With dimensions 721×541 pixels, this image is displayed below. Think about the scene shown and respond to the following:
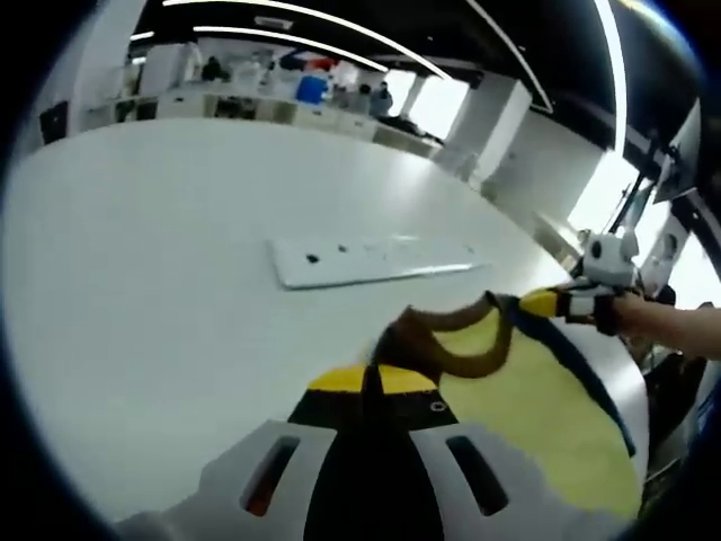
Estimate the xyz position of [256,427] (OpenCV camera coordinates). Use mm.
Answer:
(-52, 74, 82)

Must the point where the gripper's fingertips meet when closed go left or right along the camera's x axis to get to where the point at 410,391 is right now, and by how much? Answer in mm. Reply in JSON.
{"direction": "right", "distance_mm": 19}

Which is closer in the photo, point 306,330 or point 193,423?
point 193,423

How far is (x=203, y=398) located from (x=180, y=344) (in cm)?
3.3

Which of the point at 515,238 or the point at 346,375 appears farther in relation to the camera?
the point at 515,238

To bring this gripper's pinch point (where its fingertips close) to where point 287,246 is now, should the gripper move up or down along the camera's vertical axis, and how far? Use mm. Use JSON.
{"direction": "up", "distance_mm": 66}

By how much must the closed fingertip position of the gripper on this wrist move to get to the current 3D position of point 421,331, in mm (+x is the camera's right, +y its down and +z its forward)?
(37, -6, 29)

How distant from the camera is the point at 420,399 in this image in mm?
79

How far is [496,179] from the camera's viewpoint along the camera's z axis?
3.79m

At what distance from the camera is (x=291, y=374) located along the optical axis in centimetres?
11.0

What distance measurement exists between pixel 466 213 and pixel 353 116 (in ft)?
5.94

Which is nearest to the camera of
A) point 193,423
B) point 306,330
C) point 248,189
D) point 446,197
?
point 193,423

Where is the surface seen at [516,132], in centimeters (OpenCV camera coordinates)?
(264.1, -239.9, 322.1)

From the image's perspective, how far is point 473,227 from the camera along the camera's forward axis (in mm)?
419

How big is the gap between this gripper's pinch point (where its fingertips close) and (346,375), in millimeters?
26

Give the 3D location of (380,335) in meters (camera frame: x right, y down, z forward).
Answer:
(0.007, 0.046, 0.153)

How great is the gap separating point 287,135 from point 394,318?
490 millimetres

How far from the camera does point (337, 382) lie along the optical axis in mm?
93

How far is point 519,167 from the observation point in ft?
11.54

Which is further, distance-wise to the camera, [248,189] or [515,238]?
[515,238]

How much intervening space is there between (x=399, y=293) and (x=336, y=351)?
0.08 metres

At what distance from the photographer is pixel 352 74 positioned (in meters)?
4.52

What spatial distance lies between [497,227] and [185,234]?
588 millimetres

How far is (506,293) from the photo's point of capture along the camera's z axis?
0.885 feet

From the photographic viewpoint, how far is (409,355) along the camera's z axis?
0.444 ft

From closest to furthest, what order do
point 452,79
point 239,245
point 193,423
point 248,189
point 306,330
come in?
point 193,423, point 306,330, point 239,245, point 248,189, point 452,79

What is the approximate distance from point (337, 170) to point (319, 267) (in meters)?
0.25
